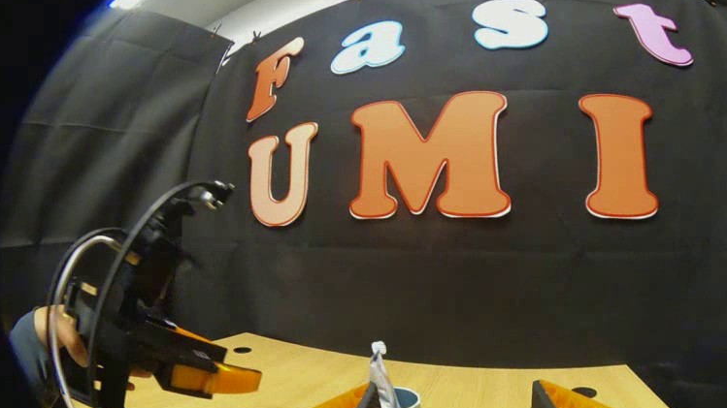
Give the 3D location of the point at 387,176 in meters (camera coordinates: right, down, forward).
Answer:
(0.052, -0.069, 0.700)

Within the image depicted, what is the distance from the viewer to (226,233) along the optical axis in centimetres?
102.0

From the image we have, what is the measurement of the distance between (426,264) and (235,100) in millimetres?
1029

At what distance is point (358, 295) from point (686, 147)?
83.2cm

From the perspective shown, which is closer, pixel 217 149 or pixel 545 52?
pixel 545 52

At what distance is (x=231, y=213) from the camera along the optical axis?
101.4 cm

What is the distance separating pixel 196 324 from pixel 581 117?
1.481 metres

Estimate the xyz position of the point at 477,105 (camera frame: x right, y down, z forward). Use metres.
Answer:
(0.224, -0.248, 0.606)

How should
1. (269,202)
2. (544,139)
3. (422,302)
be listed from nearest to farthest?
(544,139) → (422,302) → (269,202)

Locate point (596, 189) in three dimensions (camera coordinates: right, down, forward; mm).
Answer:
(420, -48, 460)

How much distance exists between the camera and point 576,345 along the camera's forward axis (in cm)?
45.7

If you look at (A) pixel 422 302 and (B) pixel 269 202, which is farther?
(B) pixel 269 202

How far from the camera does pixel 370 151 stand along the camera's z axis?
0.730 metres

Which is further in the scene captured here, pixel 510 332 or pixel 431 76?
pixel 431 76

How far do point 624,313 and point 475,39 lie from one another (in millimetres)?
786

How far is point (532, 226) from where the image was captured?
0.524 meters

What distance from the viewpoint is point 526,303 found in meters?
0.520

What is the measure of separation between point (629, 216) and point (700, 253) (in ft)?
0.631

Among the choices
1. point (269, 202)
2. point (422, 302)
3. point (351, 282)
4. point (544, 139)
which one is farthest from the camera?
point (269, 202)

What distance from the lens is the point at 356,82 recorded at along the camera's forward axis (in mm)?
798

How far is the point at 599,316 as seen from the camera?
1.438 ft

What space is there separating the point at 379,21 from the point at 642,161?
831 mm

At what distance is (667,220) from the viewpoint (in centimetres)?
37.6
